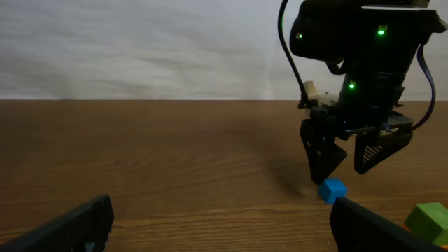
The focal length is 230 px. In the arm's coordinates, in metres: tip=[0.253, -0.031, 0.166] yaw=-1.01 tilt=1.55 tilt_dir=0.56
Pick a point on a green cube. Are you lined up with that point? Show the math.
Green cube: pixel (428, 217)
Where the gripper would land if lowered vertically: below the picture
Gap right in the picture ≈ 0.229 m
Gap up in the picture ≈ 0.115 m
Picture right, in the arm's axes = (cos(yaw), sin(yaw)) = (cos(-1.01), sin(-1.01)) = (0.532, -0.847)
Picture up, in the arm's axes = (-sin(yaw), cos(yaw)) = (0.847, 0.532)
Move = gap right × picture right + gap up × picture up = 0.229 × (0.532, -0.847) + 0.115 × (0.847, 0.532) = (0.219, -0.133) m
New position = tip + move = (0.253, -0.031) + (0.219, -0.133) = (0.472, -0.164) m
Length of the move = √(0.219² + (-0.133)²) = 0.256 m
Lined up (within 0.02 m)? 0.256 ≥ 0.02, so no
